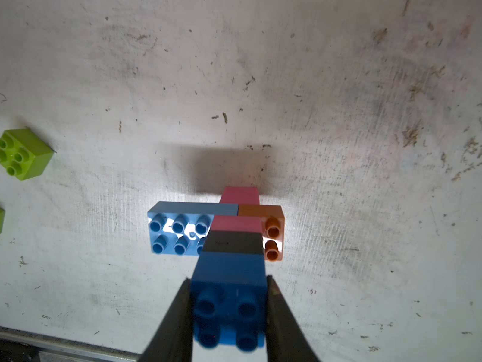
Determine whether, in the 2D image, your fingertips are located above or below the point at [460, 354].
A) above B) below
A) above
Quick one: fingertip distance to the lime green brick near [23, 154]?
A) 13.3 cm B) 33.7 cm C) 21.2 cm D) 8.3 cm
C) 21.2 cm
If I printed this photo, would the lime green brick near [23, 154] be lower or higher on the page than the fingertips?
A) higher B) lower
A) higher
